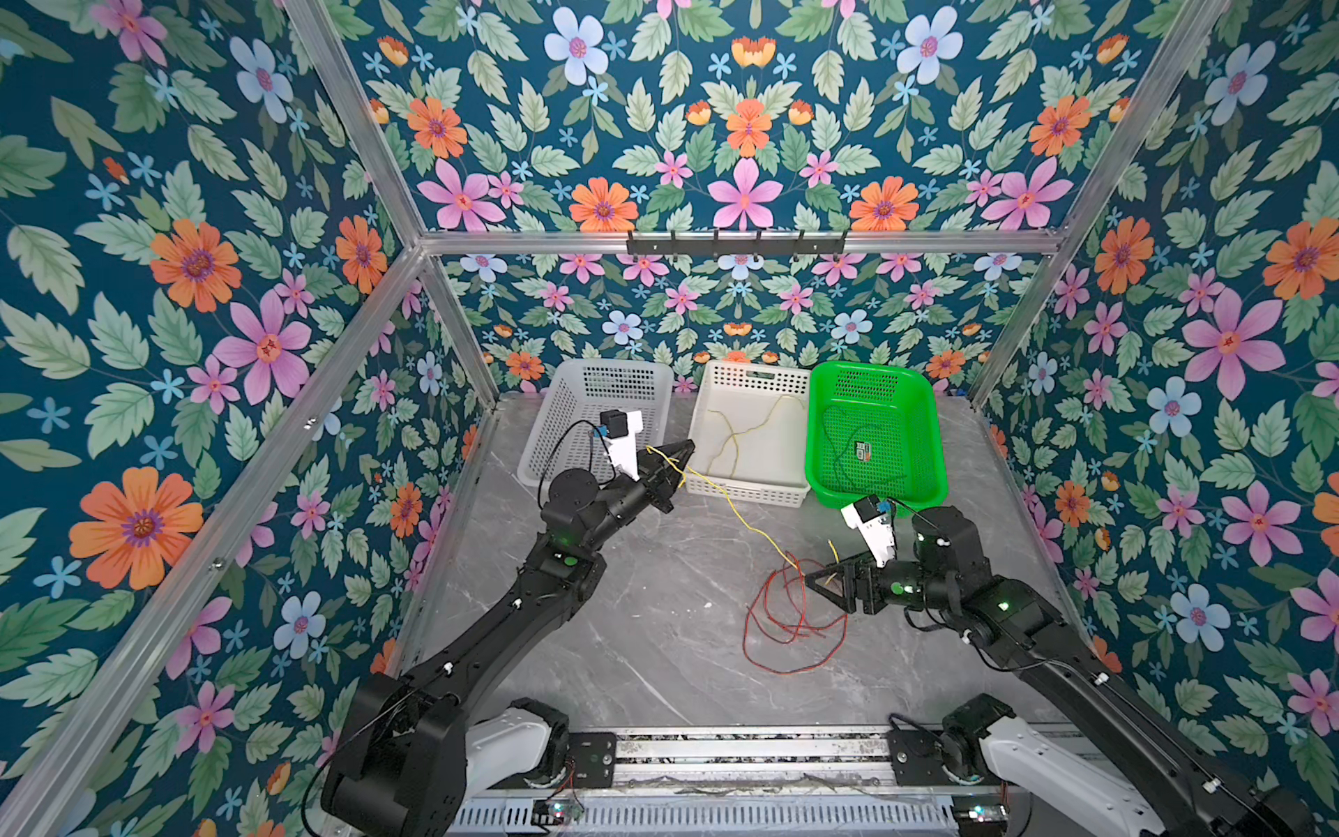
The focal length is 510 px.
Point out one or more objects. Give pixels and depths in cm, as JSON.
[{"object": "red cable", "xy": [760, 594], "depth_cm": 91.4}, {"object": "green cable", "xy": [837, 460], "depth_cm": 109.4}, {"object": "white mesh basket", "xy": [569, 415], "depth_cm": 114.8}, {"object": "black hook bar", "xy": [672, 245], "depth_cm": 93.1}, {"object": "aluminium base rail", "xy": [730, 762], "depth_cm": 76.0}, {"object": "green plastic basket", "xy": [877, 430], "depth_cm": 115.3}]
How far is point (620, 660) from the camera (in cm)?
85.0
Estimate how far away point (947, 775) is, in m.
0.73
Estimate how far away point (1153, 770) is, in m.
0.43
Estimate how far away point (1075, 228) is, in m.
0.91
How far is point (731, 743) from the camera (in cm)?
77.3
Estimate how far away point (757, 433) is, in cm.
115.6
